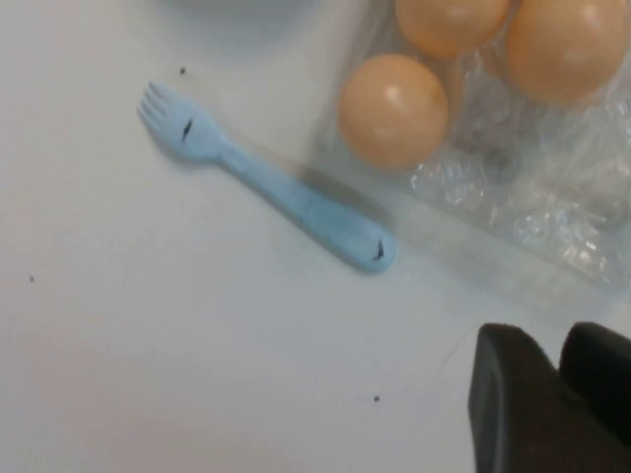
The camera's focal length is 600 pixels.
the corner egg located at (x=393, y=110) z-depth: 23 centimeters
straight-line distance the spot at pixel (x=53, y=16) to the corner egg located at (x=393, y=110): 23 centimeters
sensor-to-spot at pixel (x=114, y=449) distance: 37 centimeters
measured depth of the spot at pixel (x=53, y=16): 34 centimeters
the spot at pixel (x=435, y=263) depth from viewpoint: 29 centimeters
